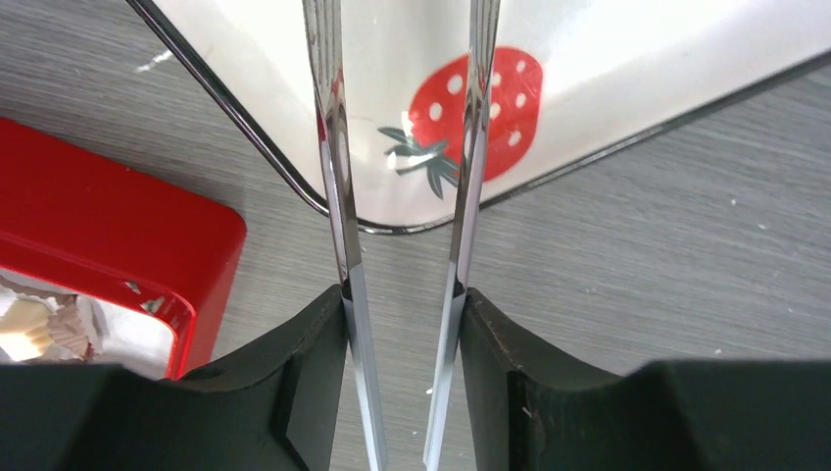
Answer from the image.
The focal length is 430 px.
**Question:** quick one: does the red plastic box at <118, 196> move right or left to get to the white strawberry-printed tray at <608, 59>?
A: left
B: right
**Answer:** B

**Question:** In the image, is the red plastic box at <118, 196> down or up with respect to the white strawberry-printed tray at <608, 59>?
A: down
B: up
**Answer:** A

